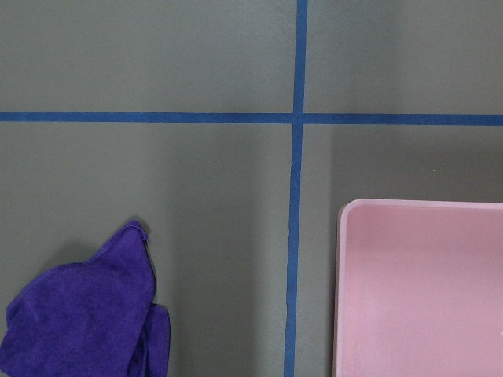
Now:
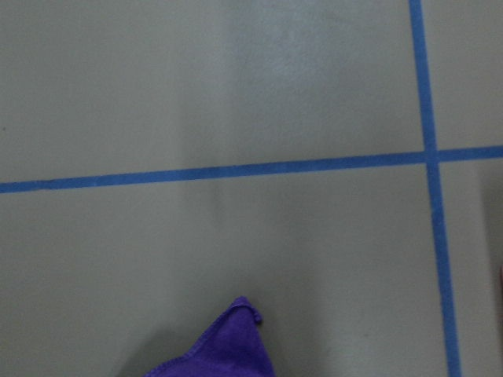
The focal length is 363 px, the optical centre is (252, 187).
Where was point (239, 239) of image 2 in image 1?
[137, 174]
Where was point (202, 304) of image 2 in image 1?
[104, 224]
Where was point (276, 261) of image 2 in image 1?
[165, 194]
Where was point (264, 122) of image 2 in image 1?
[166, 77]
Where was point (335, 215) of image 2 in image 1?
[216, 160]
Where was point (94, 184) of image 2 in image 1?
[24, 118]
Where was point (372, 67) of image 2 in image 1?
[259, 37]
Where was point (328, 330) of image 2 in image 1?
[201, 251]
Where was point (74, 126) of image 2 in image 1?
[10, 66]
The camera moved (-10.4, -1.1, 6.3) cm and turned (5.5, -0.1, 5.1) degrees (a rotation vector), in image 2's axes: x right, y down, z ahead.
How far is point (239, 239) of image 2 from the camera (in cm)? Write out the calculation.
Same point in image 1: (137, 174)
Lens distortion: small
Corrected for the turn = (137, 174) rotated by (-5.5, 0.1, -5.1) degrees = (138, 219)
Parallax in x = 138 - 239 = -101 px
Pixels from centre = 138 - 252 = -114 px
Depth = (focal length * move right - pixels from centre * move ahead) / parallax = (363 * (-10.4) - (-114) * 6.3) / (-101) = (-3775.2 - (-718.2)) / (-101) = -3057 / (-101) = 30.3 cm
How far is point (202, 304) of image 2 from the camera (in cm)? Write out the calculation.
Same point in image 1: (104, 224)
Lens distortion: small
Corrected for the turn = (104, 224) rotated by (-5.5, 0.1, -5.1) degrees = (108, 273)
Parallax in x = 108 - 202 = -94 px
Pixels from centre = 108 - 252 = -144 px
Depth = (focal length * move right - pixels from centre * move ahead) / parallax = (363 * (-10.4) - (-144) * 6.3) / (-94) = (-3775.2 - (-907.2)) / (-94) = -2868 / (-94) = 30.5 cm
